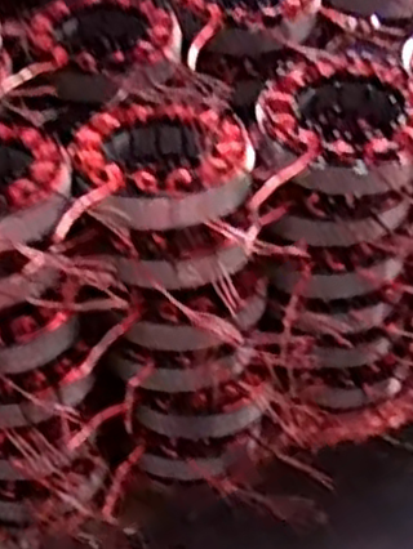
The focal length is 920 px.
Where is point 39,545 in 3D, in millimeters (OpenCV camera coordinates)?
(-85, 139, 461)

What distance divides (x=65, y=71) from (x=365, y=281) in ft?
0.654

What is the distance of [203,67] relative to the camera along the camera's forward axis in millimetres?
576

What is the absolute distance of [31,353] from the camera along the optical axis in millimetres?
449

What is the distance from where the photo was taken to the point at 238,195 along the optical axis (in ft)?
1.451

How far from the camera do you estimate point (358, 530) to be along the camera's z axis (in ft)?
1.632

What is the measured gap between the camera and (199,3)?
0.561 m

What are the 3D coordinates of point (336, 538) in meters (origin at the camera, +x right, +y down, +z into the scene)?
(0.069, 0.140, 0.491)

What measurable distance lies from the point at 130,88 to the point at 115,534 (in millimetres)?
238

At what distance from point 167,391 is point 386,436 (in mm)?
152

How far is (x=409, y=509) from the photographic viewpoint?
51.5cm

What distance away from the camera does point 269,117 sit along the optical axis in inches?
18.31

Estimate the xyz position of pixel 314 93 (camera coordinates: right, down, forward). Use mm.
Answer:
(55, -94, 492)

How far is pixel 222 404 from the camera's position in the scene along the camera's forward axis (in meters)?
0.480

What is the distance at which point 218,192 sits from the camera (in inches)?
16.94

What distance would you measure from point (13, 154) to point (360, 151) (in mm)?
167
